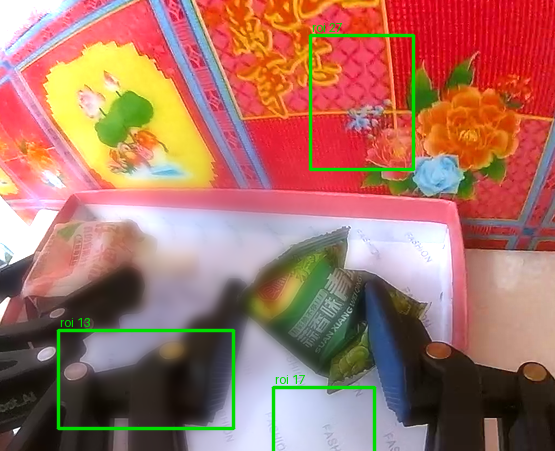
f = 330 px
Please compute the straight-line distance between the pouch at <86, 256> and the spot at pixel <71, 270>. About 1.1 cm.
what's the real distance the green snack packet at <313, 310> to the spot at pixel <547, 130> About 11.1 cm.
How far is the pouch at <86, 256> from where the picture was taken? About 14.8 cm.
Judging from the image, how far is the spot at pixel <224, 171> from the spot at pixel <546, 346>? About 18.7 cm.
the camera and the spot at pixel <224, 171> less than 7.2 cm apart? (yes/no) No.
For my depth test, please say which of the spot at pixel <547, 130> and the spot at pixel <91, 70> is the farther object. The spot at pixel <91, 70>.
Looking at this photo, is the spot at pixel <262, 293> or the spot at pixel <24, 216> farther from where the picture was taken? The spot at pixel <24, 216>.
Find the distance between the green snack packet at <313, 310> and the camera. About 10.7 cm.
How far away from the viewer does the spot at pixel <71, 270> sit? About 14.0 cm.
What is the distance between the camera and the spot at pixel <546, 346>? About 11.0 cm.
